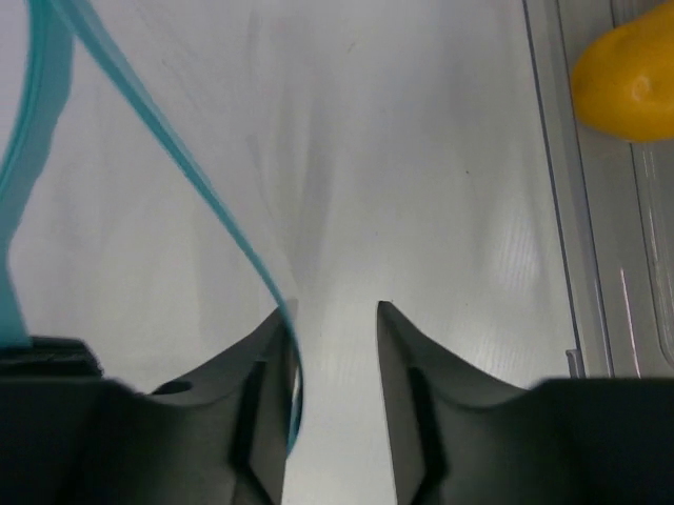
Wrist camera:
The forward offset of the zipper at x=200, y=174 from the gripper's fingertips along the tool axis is 7.9 inches.
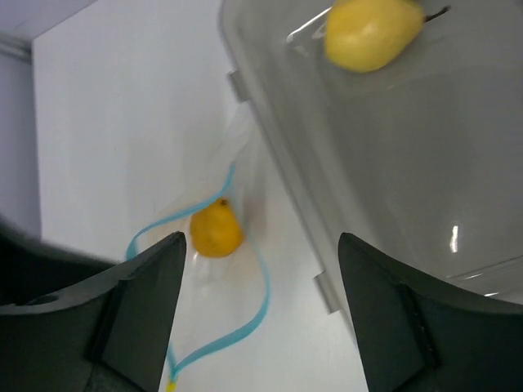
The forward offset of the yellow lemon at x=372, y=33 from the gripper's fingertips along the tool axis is 8.2 inches.
